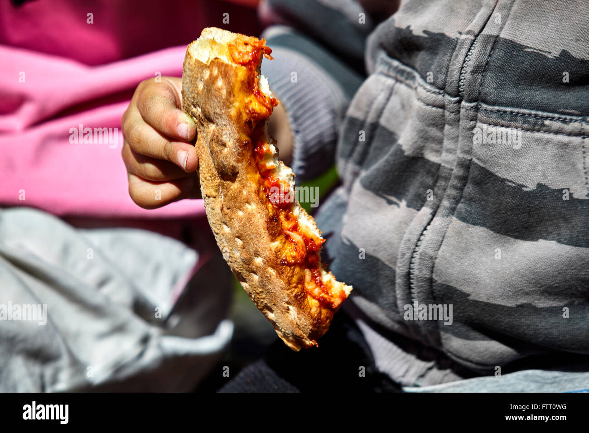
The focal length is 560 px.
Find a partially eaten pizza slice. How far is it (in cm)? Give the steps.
Position in the image: (255, 188)
Endpoints: (203, 30), (306, 346)
Span in pixels = sqrt((306 - 203)^2 + (346 - 30)^2) = 332 px
Real span ≈ 15.5 cm
Depth = focal length * real span / span in pixels = 560 * 15.5 / 332 = 26.1 cm
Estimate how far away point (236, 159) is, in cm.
25.3
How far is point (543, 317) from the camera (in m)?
0.278
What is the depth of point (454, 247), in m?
0.285
